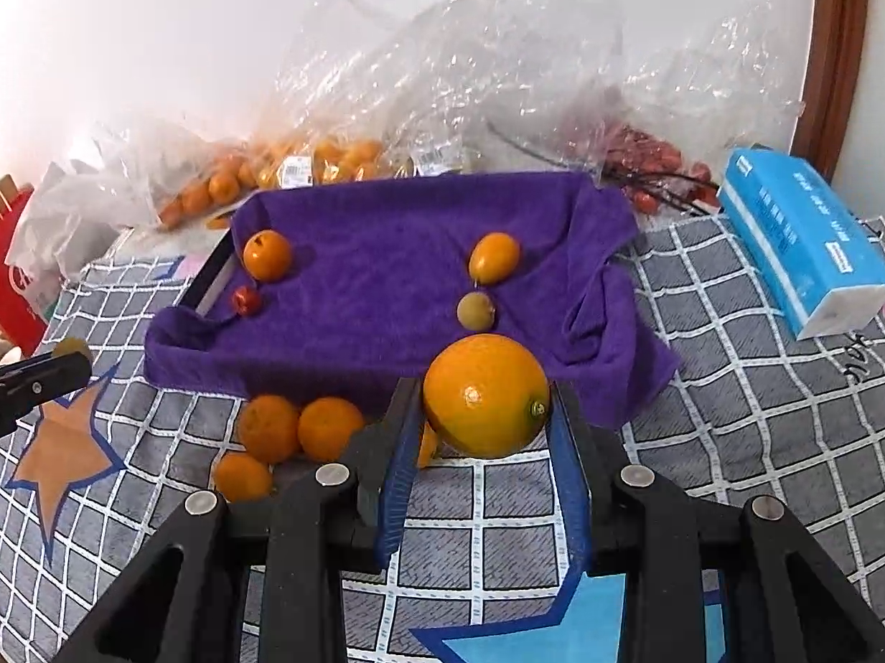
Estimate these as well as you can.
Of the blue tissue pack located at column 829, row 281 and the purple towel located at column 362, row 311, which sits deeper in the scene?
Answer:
The purple towel.
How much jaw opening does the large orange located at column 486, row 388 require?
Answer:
0.031 metres.
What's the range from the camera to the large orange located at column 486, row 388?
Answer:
0.102 metres.
